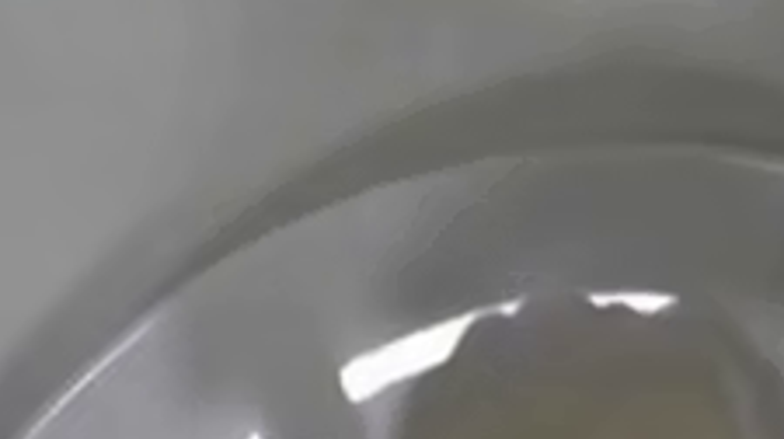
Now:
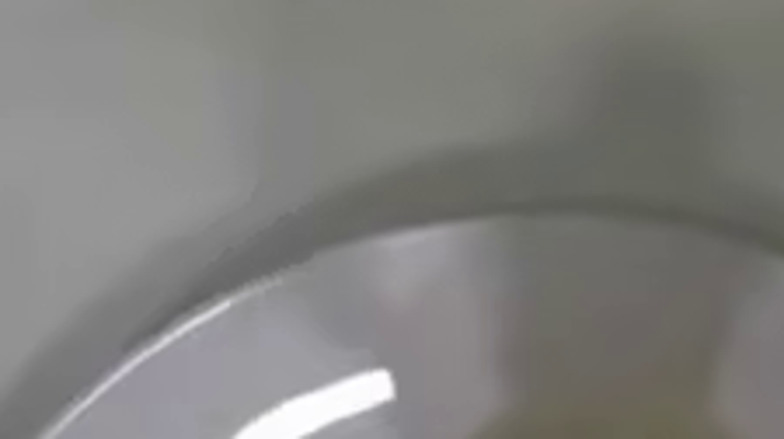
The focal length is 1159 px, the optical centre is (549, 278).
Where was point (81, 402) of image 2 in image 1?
[85, 373]
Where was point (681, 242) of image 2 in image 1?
[773, 176]
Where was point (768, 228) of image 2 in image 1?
out of view
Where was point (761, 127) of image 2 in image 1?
out of view
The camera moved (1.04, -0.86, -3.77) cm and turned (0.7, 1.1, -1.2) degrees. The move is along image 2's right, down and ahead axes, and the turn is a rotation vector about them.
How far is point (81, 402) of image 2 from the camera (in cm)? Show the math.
Match in image 1: (85, 373)
Lens distortion: small
Corrected for the turn = (85, 373) rotated by (-0.7, -1.1, 1.2) degrees = (56, 378)
Shift in x = 56 - 81 = -25 px
Pixels from centre = 56 - 549 = -493 px
Depth = (focal length × move right - pixels from centre × move ahead) / shift = (1159 × 1.04 - (-493) × (-3.77)) / (-25) = (1205.36 - 1858.61) / (-25) = -653.25 / (-25) = 26.1 cm
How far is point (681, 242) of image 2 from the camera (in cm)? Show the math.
Match in image 1: (773, 176)
Lens distortion: small
Corrected for the turn = (773, 176) rotated by (-0.7, -1.1, 1.2) degrees = (752, 195)
Shift in x = 752 - 681 = 71 px
Pixels from centre = 752 - 549 = 203 px
Depth = (focal length × move right - pixels from centre × move ahead) / shift = (1159 × 1.04 - 203 × (-3.77)) / 71 = (1205.36 - (-765.31)) / 71 = 1970.67 / 71 = 27.8 cm
